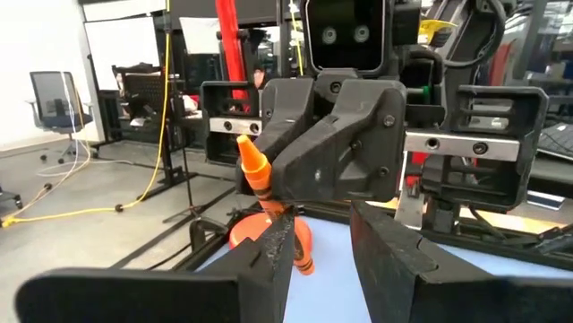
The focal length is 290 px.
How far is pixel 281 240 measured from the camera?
0.071m

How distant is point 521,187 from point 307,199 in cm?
10.3

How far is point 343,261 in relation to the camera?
0.477m

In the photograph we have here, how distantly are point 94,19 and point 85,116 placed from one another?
1.325 meters

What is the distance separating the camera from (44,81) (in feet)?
12.424

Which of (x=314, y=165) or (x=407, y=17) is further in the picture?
(x=407, y=17)

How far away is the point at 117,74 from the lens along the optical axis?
91.63 inches

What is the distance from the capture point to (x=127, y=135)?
4.561 metres

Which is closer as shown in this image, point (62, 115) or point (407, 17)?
point (407, 17)

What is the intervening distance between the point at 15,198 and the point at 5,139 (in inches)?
70.67

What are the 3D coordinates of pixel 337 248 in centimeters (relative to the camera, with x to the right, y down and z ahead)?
(8.6, 14.7, 51.3)

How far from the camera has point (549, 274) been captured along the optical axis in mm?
438

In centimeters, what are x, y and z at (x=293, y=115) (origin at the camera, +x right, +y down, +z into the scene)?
(0.2, -2.3, 13.7)

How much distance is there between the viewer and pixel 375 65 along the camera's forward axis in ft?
0.533

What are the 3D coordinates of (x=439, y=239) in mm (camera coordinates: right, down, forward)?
(270, 134, 518)

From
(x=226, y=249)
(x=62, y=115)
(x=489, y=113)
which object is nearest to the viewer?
(x=489, y=113)

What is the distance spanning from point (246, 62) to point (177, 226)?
2.230 meters

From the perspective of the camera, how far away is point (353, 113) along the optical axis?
4.93 inches

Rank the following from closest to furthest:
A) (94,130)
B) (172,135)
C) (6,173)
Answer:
(172,135)
(6,173)
(94,130)

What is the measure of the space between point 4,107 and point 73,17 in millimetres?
1523

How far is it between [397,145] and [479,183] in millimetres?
53

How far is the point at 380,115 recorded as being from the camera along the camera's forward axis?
0.424 feet

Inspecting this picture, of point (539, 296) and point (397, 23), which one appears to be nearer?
point (539, 296)
